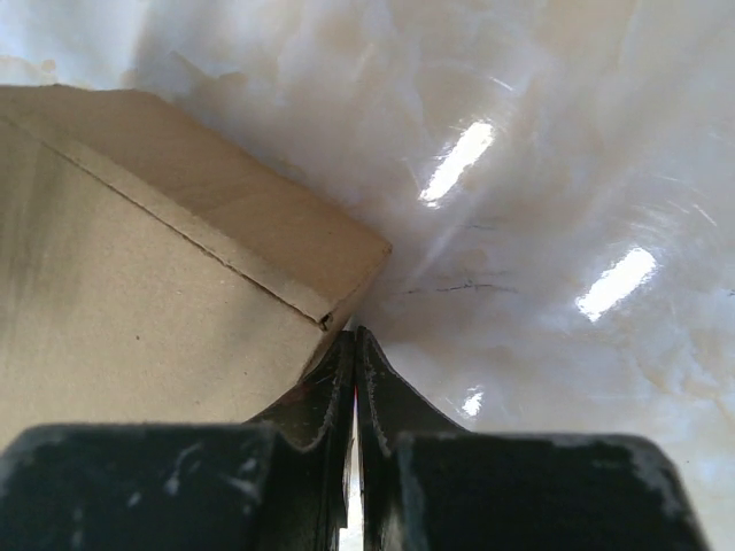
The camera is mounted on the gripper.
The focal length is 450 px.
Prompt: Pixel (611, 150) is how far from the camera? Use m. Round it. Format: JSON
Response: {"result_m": 0.11}

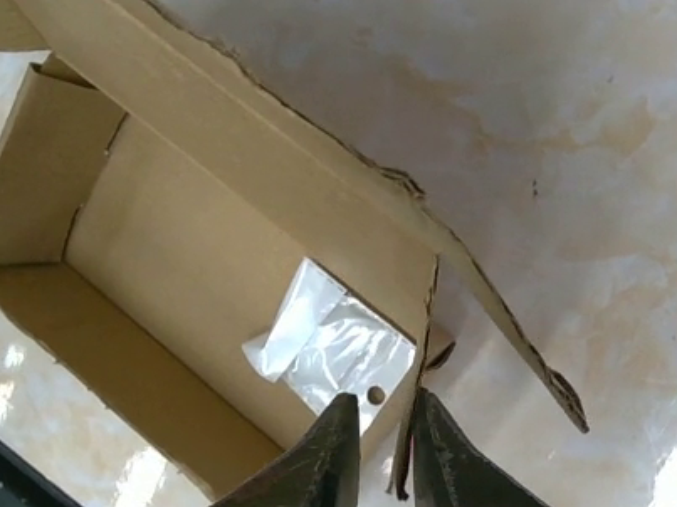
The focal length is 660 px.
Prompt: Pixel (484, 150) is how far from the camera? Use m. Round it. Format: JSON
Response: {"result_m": 0.25}

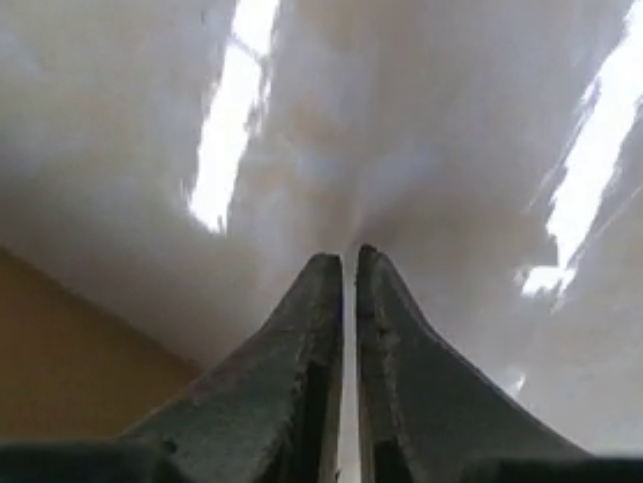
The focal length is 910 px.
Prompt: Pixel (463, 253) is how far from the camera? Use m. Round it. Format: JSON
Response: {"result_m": 0.15}

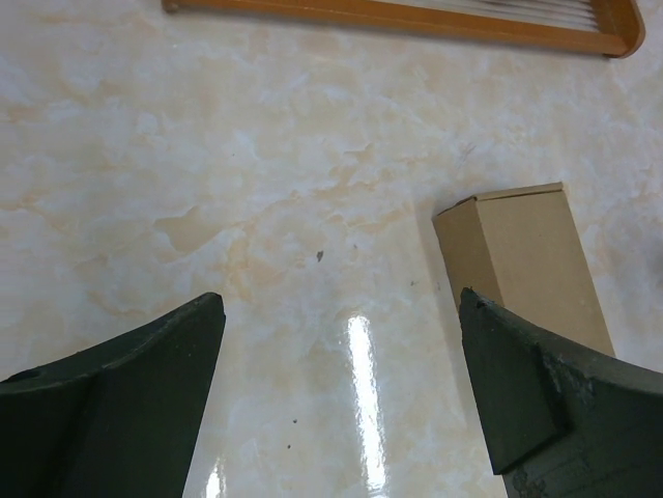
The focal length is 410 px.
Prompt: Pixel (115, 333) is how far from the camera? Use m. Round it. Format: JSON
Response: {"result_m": 0.24}

